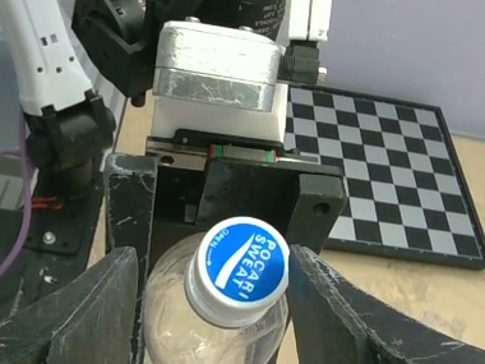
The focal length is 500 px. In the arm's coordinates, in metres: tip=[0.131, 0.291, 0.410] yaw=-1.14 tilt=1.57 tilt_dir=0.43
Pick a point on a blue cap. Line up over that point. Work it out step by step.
Blue cap: pixel (238, 262)
Spot straight below the gripper: (210, 261)
Gap right in the picture ≈ 0.008 m
Gap up in the picture ≈ 0.000 m
Picture right, in the arm's axes = (cos(yaw), sin(yaw)) = (cos(-1.14), sin(-1.14)) = (0.418, -0.909)
Picture up, in the arm's axes = (-sin(yaw), cos(yaw)) = (0.909, 0.418)
Move = gap right × picture right + gap up × picture up = 0.008 × (0.418, -0.909) + 0.000 × (0.909, 0.418) = (0.003, -0.007) m
Target = tip + move = (0.131, 0.291) + (0.003, -0.007) = (0.134, 0.284) m
Distance to move = √(0.003² + (-0.007)²) = 0.008 m
Lined up before the move (within 0.02 m)? 0.008 < 0.02, so yes
